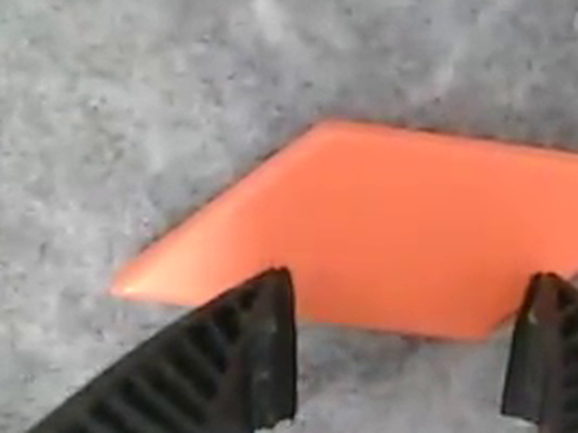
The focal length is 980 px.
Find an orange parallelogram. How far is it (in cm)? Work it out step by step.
Position in the image: (403, 219)
Opposite edges: (391, 331), (416, 131)
Span in pixels = sqrt((416 - 391)**2 + (331 - 131)**2) = 202 px
Physical span ~ 2.7 cm
Distance from the camera = focal length * physical span / span in pixels = 980 * 2.7 / 202 = 13.1 cm
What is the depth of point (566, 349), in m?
0.110
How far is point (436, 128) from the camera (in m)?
0.130
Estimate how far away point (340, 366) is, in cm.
13.5
